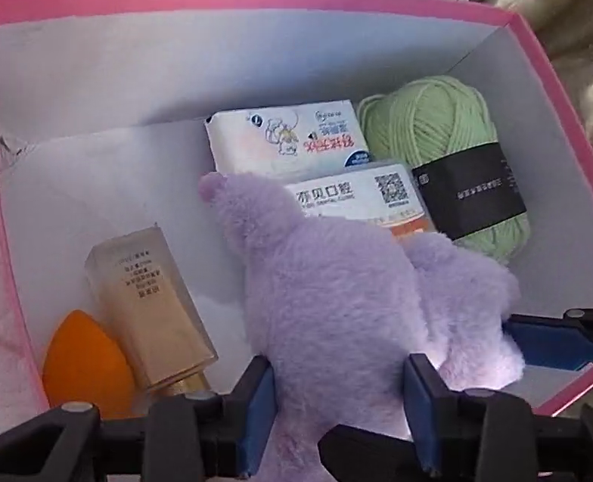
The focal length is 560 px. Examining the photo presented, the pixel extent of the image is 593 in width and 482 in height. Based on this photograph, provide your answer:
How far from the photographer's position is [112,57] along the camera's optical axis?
0.704 feet

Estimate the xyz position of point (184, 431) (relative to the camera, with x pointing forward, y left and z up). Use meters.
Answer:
(0.090, 0.019, -0.032)

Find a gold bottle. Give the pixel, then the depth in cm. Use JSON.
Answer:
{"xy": [150, 310], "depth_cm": 22.2}

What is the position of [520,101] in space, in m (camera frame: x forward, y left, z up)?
(0.303, -0.129, 0.081)

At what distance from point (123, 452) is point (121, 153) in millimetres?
203

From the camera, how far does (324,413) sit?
0.462 feet

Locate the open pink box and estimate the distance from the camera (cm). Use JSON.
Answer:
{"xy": [552, 138], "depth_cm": 29.1}

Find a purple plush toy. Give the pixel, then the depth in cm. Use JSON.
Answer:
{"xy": [355, 318], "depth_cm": 14.4}

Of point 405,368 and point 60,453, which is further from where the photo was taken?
point 405,368

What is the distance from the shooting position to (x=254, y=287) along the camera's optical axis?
152 millimetres

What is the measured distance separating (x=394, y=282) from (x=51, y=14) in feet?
0.484

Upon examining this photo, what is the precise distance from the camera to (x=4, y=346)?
0.219 m

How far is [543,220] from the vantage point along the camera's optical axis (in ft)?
1.006

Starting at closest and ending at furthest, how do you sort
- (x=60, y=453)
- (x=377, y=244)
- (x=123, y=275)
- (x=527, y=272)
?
1. (x=60, y=453)
2. (x=377, y=244)
3. (x=123, y=275)
4. (x=527, y=272)

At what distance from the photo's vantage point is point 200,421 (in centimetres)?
10.3

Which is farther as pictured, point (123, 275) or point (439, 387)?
point (123, 275)

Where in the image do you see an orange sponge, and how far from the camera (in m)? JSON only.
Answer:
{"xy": [82, 371], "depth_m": 0.204}

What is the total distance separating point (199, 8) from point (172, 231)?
10.9cm

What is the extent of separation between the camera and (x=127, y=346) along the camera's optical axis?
8.62 inches

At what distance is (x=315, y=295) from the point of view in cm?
14.5

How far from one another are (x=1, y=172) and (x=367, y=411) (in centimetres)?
20.0
